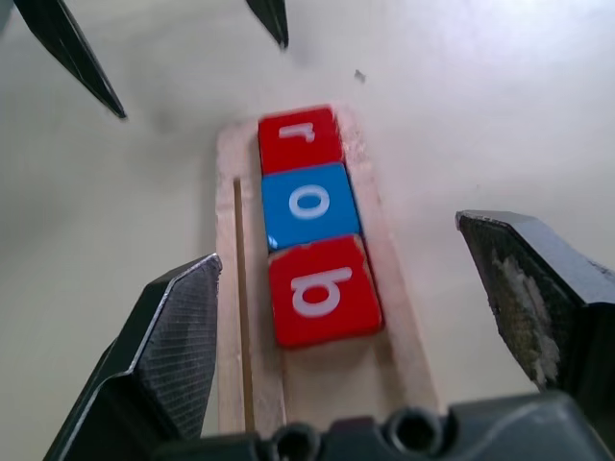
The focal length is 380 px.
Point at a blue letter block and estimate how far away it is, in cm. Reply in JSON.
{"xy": [308, 202], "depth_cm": 13.4}
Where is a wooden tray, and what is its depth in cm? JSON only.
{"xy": [272, 386], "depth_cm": 10.8}
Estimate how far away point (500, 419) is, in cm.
4.4
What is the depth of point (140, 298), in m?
0.074
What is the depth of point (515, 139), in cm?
14.8
